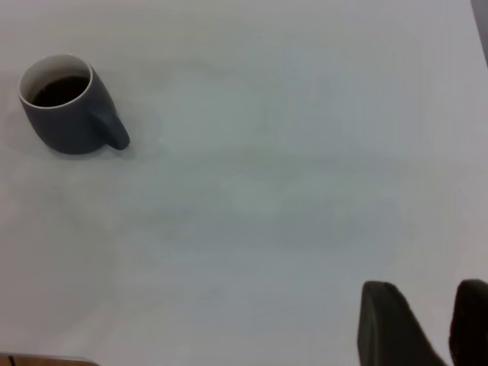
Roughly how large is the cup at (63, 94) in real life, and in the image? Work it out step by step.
Real size ~ 11.6 cm
Edges: (46, 57), (90, 152)
Apparent size = sqrt((90 - 46)**2 + (152 - 57)**2) = 105 px
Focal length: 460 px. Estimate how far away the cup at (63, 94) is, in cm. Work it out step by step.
Distance from the camera = focal length * real size / apparent size = 460 * 11.6 / 105 = 50.8 cm
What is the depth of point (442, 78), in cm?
63.1
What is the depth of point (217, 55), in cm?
64.7
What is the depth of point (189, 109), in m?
0.599
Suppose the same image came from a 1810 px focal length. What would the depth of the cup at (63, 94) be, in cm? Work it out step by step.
Distance from the camera = focal length * real size / apparent size = 1810 * 11.6 / 105 = 200.0 cm
